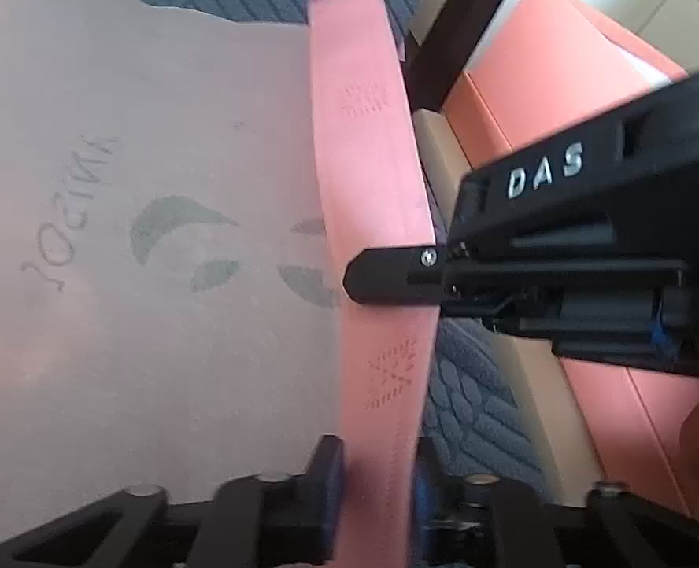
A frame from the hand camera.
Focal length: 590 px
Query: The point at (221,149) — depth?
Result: 26.4 centimeters
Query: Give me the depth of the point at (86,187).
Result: 21.7 centimeters
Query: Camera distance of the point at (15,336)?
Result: 16.6 centimeters
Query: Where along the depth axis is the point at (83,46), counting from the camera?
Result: 25.8 centimeters
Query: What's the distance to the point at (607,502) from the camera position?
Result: 8.9 centimeters
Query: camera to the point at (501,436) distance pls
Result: 23.7 centimeters
